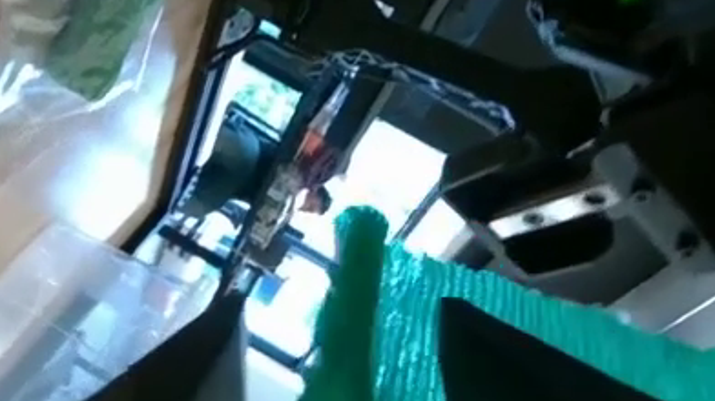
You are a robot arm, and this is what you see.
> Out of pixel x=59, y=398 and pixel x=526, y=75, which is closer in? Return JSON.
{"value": "pixel x=59, y=398"}
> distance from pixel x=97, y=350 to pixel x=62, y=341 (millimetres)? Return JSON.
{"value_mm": 29}
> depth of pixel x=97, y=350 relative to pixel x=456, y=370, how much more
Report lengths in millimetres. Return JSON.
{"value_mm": 352}
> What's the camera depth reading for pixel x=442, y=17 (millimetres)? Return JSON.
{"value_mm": 1072}
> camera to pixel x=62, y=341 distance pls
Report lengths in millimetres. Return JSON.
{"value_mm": 446}
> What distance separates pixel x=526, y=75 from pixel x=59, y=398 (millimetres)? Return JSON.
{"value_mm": 469}
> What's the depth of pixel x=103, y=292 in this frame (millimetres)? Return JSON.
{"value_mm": 488}
